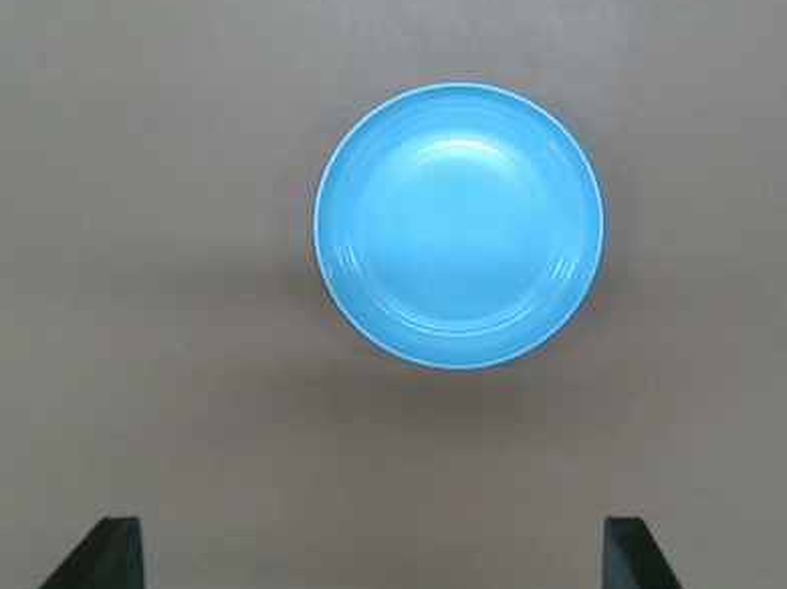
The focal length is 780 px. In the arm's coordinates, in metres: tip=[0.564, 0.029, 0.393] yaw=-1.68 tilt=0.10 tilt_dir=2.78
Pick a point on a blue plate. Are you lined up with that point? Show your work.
Blue plate: pixel (459, 224)
Spot straight below the gripper: (423, 223)
Offset right in the picture ≈ 0.025 m
Offset up in the picture ≈ -0.002 m
Picture right, in the arm's axes = (cos(yaw), sin(yaw)) = (cos(-1.68), sin(-1.68)) = (-0.109, -0.994)
Picture up, in the arm's axes = (-sin(yaw), cos(yaw)) = (0.994, -0.109)
Move = offset right · picture right + offset up · picture up = 0.025 · (-0.109, -0.994) + (-0.002) · (0.994, -0.109) = (-0.005, -0.025) m
New position = tip + move = (0.564, 0.029) + (-0.005, -0.025) = (0.559, 0.004) m
Distance to move = √((-0.005)² + (-0.025)²) = 0.025 m
Lined up (within 0.02 m)? 0.025 ≥ 0.02, so no
